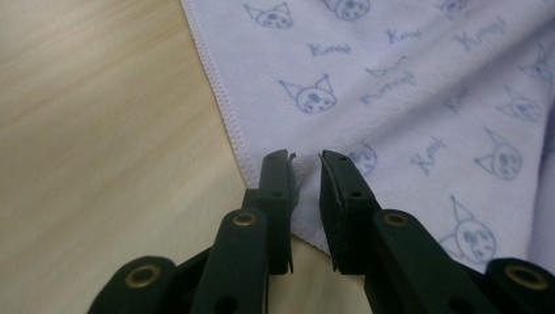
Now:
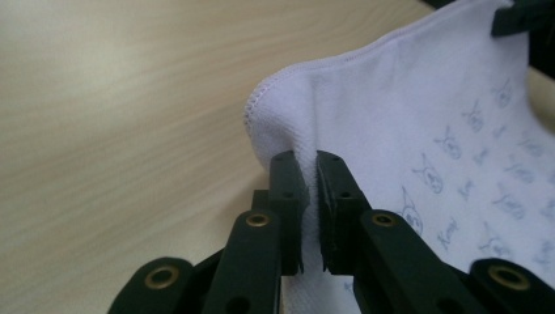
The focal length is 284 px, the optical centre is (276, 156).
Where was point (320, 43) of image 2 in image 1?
out of view
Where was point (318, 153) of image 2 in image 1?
moved
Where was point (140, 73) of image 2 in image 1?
out of view
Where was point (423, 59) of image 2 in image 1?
out of view
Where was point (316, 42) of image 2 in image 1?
out of view
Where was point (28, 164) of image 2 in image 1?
out of view
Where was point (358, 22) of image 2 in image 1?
out of view
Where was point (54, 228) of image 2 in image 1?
out of view
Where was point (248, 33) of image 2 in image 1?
out of view
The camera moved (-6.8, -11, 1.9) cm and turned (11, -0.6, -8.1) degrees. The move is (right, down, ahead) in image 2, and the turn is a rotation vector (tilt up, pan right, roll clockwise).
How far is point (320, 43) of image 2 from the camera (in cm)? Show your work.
Same point in image 1: out of view, so can't triangulate
Estimated depth ~ 30.0 cm
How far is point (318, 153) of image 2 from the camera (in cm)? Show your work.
Same point in image 1: it moved, so can't triangulate
Estimated depth ~ 11.2 cm
